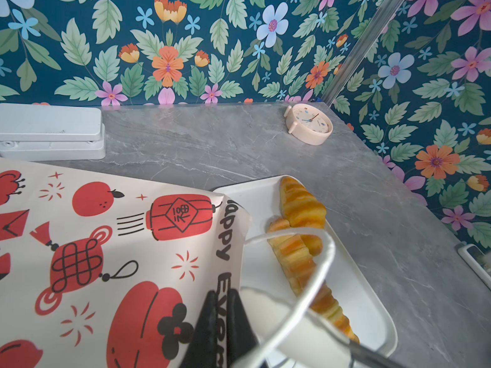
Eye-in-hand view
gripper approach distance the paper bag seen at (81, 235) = 7.6 cm
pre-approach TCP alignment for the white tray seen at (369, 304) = right: 24.0 cm, down: 23.4 cm
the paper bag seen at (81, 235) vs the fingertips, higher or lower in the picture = higher
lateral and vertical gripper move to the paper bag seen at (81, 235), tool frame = left: 11.5 cm, down: 2.7 cm
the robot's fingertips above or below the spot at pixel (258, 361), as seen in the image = above
